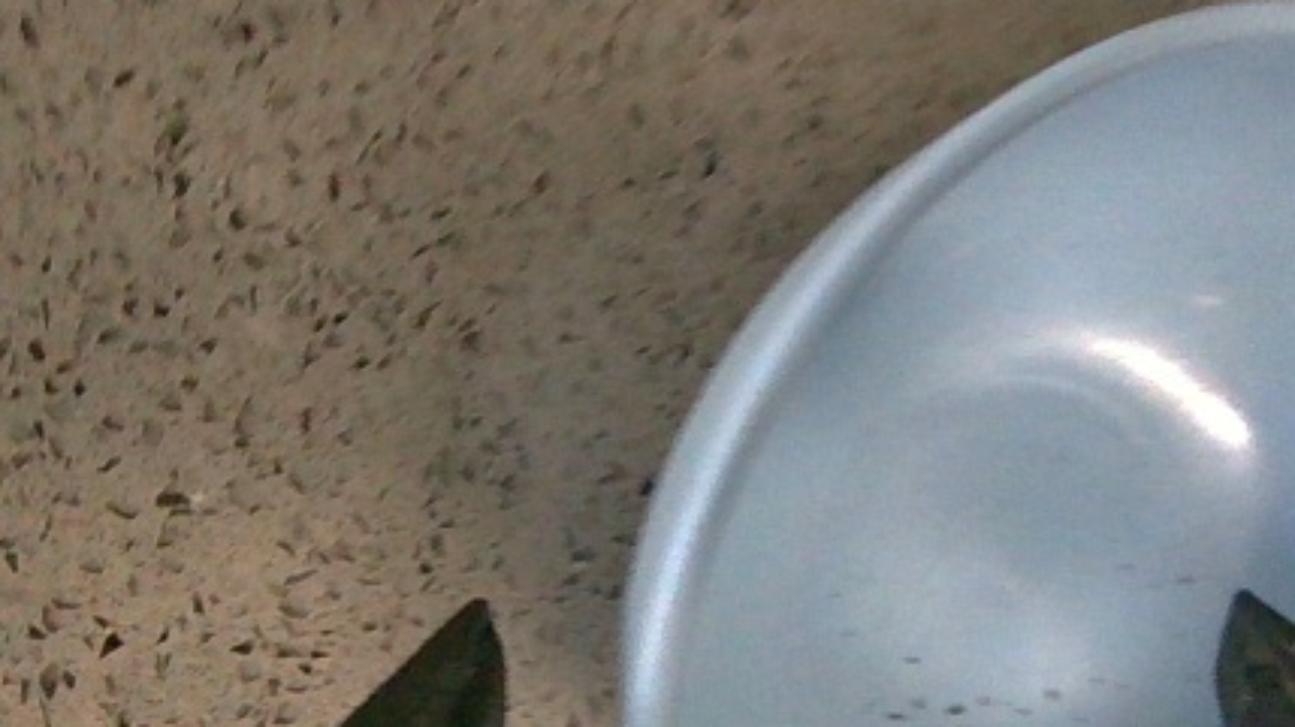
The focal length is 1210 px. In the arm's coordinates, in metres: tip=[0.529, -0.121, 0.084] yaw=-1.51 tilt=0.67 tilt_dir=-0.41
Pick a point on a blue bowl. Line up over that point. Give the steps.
Blue bowl: pixel (1127, 610)
Where the gripper would land: (655, 578)
Offset right in the picture ≈ 0.065 m
Offset up in the picture ≈ -0.005 m
Picture right, in the arm's axes = (cos(yaw), sin(yaw)) = (cos(-1.51), sin(-1.51)) = (0.061, -0.998)
Picture up, in the arm's axes = (-sin(yaw), cos(yaw)) = (0.998, 0.061)
Move = offset right × picture right + offset up × picture up = 0.065 × (0.061, -0.998) + (-0.005) × (0.998, 0.061) = (-0.001, -0.065) m
Goal = tip + move = (0.529, -0.121) + (-0.001, -0.065) = (0.528, -0.186) m
Length of the move = √((-0.001)² + (-0.065)²) = 0.065 m
Lined up before moving (within 0.02 m)? 0.065 ≥ 0.02, so no
